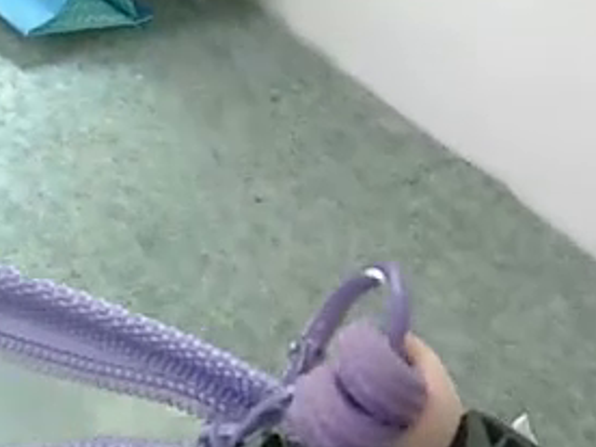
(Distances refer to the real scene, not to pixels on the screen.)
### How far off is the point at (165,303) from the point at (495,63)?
8.8 inches.

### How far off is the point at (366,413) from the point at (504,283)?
15.1 inches.

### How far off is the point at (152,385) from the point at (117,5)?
18.7 inches.

